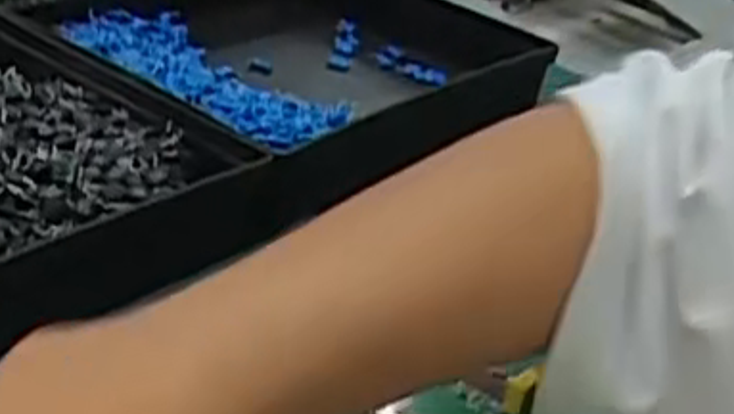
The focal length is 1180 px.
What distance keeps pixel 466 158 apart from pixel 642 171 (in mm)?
46

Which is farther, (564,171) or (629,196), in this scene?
(564,171)

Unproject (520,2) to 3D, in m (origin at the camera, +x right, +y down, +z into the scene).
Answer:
(0.162, -0.216, 1.252)

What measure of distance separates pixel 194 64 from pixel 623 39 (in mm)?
734

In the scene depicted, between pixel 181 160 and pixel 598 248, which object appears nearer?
pixel 598 248

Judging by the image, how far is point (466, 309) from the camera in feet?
0.974

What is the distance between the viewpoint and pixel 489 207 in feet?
1.013

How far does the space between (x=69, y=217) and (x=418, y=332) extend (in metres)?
0.138

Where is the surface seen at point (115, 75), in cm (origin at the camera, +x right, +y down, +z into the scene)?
(-9.4, -4.9, 44.2)

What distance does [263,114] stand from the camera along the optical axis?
0.448 metres

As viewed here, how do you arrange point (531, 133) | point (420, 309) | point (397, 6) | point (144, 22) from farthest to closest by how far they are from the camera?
point (397, 6) > point (144, 22) > point (531, 133) > point (420, 309)

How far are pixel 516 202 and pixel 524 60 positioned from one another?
258 mm

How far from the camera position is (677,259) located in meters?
0.301

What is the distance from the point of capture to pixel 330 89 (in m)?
0.599

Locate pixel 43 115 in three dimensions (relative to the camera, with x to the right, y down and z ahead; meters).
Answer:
(-0.117, -0.033, 0.426)

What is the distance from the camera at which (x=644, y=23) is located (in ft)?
3.904

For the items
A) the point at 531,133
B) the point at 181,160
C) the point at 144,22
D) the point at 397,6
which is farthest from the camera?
the point at 397,6

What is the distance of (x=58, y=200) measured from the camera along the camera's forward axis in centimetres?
37.6

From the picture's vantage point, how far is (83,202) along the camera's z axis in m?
0.378

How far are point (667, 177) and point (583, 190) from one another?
3.3cm

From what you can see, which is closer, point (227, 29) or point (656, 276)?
point (656, 276)

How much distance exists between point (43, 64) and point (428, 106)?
159 mm

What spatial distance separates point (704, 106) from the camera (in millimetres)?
313
